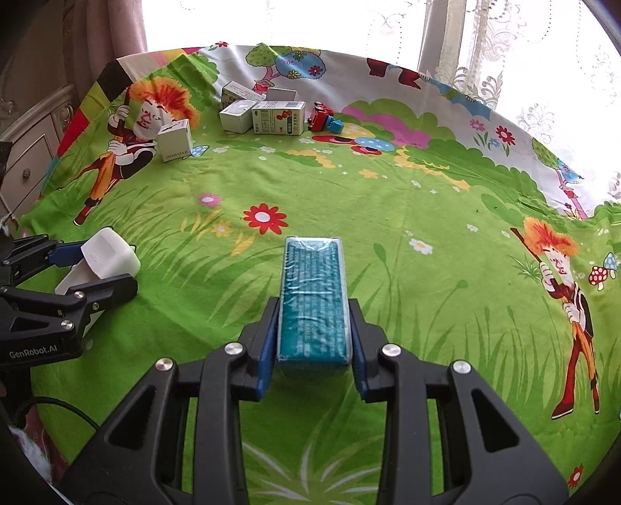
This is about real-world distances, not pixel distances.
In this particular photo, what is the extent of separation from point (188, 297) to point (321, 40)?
1.665 ft

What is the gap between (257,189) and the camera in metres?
0.216

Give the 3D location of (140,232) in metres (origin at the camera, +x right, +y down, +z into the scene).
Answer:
(-0.156, -0.008, 0.173)

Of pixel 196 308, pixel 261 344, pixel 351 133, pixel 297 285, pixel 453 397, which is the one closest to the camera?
pixel 453 397

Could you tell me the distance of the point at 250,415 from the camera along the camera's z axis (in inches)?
3.69

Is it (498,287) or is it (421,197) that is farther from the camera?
(421,197)

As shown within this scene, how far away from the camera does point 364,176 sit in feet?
0.793

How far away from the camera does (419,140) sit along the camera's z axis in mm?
320

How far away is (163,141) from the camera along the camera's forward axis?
23.9cm

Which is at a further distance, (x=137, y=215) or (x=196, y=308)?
(x=137, y=215)

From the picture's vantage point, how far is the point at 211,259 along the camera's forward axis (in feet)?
0.518

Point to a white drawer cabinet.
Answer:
(27, 155)

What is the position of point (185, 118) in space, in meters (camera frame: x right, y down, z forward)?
(-0.199, -0.191, 0.296)

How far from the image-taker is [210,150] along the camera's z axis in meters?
0.276

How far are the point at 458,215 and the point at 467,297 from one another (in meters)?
0.098

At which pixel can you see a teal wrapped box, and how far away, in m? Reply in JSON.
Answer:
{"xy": [312, 295], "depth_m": 0.103}

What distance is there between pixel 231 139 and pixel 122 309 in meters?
0.259

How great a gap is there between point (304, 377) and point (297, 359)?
30mm

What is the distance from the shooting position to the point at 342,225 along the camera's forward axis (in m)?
0.189
